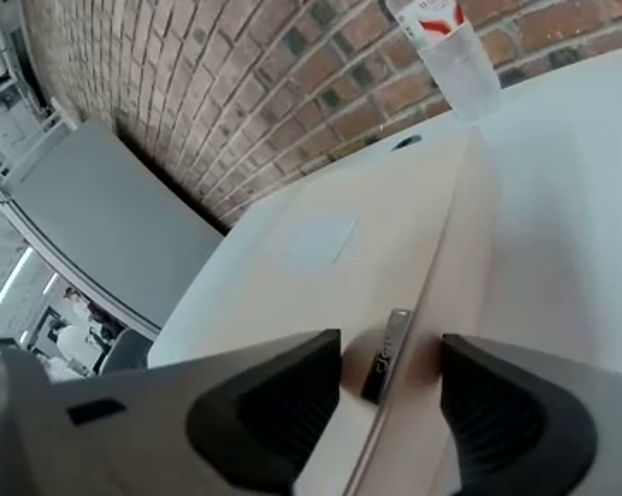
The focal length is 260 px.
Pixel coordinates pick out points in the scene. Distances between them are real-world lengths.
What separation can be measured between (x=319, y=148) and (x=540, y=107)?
45.5 cm

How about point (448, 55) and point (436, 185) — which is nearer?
point (436, 185)

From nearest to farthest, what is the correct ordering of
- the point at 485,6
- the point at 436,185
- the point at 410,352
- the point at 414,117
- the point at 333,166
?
the point at 410,352 → the point at 436,185 → the point at 485,6 → the point at 414,117 → the point at 333,166

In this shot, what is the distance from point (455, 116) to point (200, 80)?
606 mm

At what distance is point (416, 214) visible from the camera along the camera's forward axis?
127 millimetres

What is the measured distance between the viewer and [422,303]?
0.351ft

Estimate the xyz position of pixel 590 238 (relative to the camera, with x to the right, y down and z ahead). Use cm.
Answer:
(15.9, 0.1, 9.6)

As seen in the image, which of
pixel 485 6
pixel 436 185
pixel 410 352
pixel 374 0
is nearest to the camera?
pixel 410 352

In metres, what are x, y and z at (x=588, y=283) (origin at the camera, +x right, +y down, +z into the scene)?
(0.143, 0.026, 0.089)

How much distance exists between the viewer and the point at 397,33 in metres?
0.276

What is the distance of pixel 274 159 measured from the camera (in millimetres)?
684

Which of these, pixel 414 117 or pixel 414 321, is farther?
pixel 414 117

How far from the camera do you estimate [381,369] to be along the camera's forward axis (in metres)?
0.106

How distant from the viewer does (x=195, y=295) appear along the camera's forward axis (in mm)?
749

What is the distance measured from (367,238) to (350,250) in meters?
0.012

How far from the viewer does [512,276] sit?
5.17 inches

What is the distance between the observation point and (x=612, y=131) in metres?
0.098

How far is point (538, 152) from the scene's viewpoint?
15.4 cm

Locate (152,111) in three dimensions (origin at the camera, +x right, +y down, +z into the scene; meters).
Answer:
(-0.584, -0.447, 0.825)

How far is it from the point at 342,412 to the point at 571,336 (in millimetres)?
118

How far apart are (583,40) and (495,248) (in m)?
0.310

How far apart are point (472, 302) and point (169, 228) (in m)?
1.250

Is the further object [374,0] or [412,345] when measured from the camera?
[374,0]
